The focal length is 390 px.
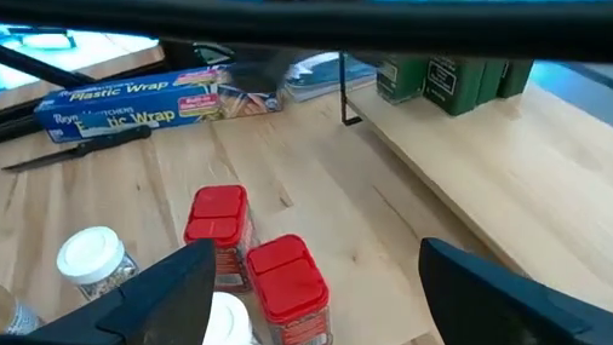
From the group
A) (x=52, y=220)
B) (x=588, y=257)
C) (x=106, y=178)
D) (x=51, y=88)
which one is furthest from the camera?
(x=51, y=88)

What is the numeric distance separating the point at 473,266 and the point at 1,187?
2.002ft

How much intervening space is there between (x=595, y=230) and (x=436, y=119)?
185mm

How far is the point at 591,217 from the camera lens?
13.27 inches

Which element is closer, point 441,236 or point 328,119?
point 441,236

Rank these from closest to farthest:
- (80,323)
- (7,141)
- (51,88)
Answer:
(80,323), (7,141), (51,88)

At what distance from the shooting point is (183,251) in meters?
0.09

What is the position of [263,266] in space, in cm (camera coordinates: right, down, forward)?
(-3.2, 6.9, 28.2)

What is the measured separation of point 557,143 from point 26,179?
2.100 feet

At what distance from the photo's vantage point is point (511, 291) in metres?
0.07

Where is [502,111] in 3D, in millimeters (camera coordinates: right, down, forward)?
(216, -66, 450)

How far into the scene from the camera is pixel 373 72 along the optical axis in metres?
0.60

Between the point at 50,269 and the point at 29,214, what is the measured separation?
106mm

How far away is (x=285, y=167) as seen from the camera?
18.88 inches

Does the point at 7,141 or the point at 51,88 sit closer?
the point at 7,141

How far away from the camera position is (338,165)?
47.5 centimetres

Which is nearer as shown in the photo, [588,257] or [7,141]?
[588,257]

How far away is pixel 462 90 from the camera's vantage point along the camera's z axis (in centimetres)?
42.6

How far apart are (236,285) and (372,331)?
4.82 inches

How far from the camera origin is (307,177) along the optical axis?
46.4 cm

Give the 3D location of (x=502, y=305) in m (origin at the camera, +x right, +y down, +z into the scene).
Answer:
(0.036, 0.025, 0.073)

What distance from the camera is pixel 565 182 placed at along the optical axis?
0.37m

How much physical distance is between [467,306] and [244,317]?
0.557 feet
